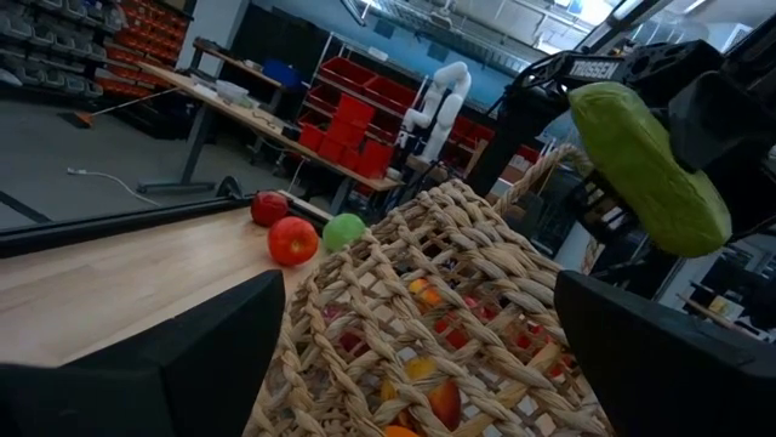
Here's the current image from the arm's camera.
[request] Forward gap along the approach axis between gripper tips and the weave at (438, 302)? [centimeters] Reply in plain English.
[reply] Looking down the gripper's axis, the fingertips are behind the weave at (438, 302) by 5.2cm.
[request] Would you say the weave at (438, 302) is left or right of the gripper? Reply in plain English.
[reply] To reach the weave at (438, 302), the hand has to go right.
